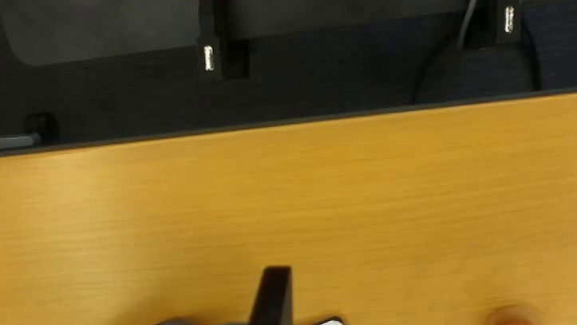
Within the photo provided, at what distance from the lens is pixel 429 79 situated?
1406 mm

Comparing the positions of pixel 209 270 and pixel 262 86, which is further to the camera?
pixel 262 86

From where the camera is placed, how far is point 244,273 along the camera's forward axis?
47.1 centimetres

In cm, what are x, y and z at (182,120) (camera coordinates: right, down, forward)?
(-26.3, -10.4, 151.5)

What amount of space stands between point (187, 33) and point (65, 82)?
3.677 feet

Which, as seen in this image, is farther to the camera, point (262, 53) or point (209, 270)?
point (262, 53)

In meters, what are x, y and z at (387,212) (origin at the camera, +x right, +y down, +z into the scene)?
(0.077, 0.039, 0.447)

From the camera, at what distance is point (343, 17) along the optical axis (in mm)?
498

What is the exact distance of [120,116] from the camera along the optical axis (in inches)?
60.46

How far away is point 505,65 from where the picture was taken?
137.7 centimetres

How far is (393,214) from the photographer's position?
44.6 cm

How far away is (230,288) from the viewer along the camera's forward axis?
1.560 feet

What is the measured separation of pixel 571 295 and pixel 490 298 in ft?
0.211

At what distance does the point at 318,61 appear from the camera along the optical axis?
4.692ft

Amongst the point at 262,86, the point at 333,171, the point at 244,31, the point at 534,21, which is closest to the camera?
the point at 333,171

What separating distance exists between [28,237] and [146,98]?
1.064 m

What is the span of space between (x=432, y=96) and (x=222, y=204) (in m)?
1.054

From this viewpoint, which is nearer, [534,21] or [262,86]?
[534,21]

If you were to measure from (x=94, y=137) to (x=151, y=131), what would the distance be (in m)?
0.149

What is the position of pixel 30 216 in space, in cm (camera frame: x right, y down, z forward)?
(-20.2, 4.4, 48.0)

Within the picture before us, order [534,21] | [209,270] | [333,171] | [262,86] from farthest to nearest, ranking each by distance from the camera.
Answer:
[262,86] > [534,21] > [209,270] > [333,171]

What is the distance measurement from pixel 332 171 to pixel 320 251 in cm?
6.7

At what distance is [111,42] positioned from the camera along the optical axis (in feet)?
1.731
